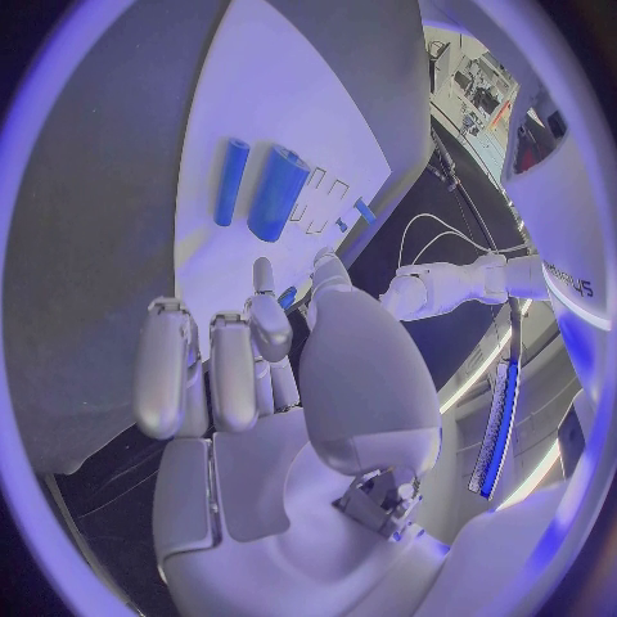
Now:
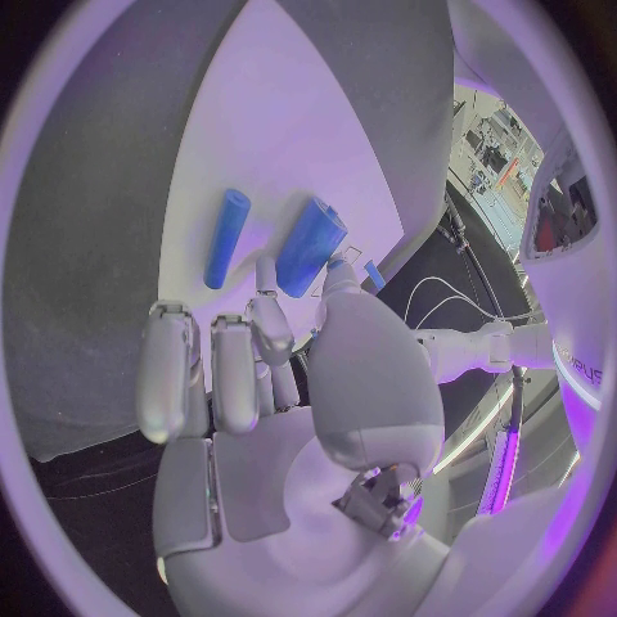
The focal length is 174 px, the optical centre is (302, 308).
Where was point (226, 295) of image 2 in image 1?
[232, 237]
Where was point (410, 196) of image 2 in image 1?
[392, 133]
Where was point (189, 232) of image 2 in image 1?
[200, 180]
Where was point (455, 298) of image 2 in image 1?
[448, 234]
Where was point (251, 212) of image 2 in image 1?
[251, 153]
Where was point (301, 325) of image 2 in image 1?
[300, 271]
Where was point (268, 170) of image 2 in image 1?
[261, 121]
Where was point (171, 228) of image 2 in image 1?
[185, 179]
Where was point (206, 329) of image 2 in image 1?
[216, 274]
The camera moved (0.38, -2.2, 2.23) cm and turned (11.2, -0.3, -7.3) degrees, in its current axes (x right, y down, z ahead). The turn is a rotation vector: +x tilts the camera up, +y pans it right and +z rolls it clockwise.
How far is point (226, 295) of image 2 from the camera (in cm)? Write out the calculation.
Match in image 1: (232, 237)
Lens distortion: too large to triangulate
Estimated depth ≈ 13.6 cm
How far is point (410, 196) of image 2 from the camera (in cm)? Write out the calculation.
Match in image 1: (392, 133)
Lens distortion: too large to triangulate
Estimated depth ≈ 21.3 cm
